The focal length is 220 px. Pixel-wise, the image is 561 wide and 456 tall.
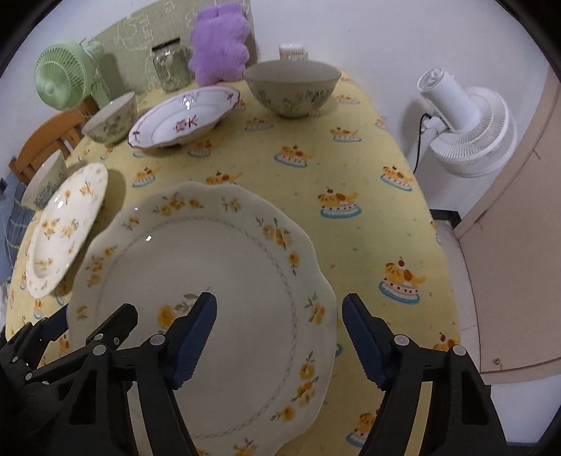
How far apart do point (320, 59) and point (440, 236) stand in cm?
105.8

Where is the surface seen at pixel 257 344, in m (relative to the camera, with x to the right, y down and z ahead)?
(-0.013, 0.066, 0.125)

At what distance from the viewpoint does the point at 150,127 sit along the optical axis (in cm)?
26.6

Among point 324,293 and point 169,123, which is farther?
point 169,123

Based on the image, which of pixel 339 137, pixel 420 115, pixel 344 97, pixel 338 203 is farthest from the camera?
pixel 420 115

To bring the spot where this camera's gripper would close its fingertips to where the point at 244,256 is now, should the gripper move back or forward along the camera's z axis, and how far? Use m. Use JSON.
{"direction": "forward", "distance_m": 0.023}

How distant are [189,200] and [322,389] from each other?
0.162 metres

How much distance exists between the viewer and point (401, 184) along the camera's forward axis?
19.8 cm

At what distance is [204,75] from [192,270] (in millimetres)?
431

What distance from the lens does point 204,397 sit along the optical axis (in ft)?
0.359

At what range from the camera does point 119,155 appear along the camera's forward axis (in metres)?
0.269

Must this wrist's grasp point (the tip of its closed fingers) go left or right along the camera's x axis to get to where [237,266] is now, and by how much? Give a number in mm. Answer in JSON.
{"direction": "left", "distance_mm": 31}

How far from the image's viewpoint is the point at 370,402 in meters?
0.107

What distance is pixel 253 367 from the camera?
0.386ft

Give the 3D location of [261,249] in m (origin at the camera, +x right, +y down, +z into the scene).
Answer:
(-0.012, 0.007, 0.150)

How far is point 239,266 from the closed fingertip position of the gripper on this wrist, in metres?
0.040

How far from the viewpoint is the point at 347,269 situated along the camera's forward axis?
0.158 m

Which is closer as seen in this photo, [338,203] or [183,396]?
[183,396]

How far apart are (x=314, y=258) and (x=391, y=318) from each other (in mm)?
79

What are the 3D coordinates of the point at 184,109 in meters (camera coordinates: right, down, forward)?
(-0.162, -0.225, 0.296)

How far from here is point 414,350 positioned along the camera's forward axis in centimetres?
6.3

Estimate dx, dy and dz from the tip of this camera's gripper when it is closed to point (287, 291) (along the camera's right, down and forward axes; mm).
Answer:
(4, -4, 5)

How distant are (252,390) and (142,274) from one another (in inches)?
4.97

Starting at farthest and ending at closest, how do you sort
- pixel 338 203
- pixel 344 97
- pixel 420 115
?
pixel 420 115, pixel 344 97, pixel 338 203

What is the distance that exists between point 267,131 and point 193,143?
0.322ft

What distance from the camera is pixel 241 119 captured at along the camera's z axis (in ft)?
0.890

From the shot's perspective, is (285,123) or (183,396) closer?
(183,396)
